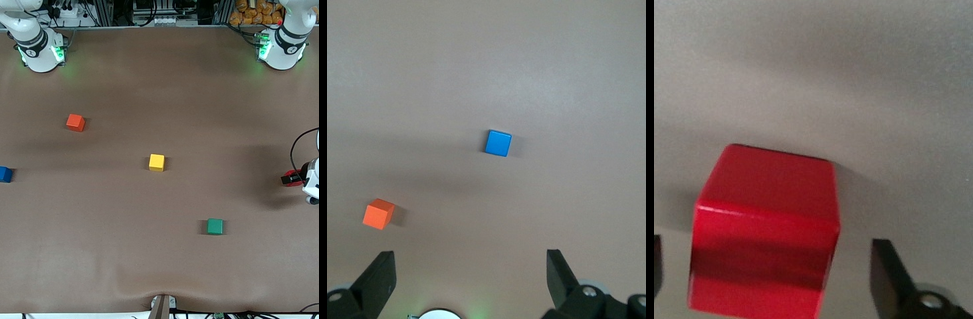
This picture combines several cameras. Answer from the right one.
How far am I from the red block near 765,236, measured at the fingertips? 44 millimeters
